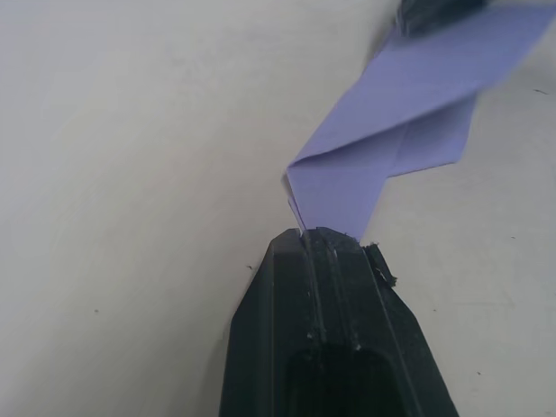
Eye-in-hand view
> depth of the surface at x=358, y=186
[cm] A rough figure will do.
From the viewpoint of this photo, the surface at x=358, y=186 is 11 cm away.
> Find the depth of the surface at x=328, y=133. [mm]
In camera coordinates, the surface at x=328, y=133 has a depth of 125 mm.
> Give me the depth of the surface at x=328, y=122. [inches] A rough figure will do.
Measured from the camera, the surface at x=328, y=122 is 5 in away.
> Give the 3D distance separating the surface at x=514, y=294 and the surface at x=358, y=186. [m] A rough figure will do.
The distance separating the surface at x=514, y=294 and the surface at x=358, y=186 is roughly 0.06 m.
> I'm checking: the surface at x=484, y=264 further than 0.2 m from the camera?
No.
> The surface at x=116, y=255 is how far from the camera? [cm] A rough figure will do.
The distance from the camera to the surface at x=116, y=255 is 11 cm.
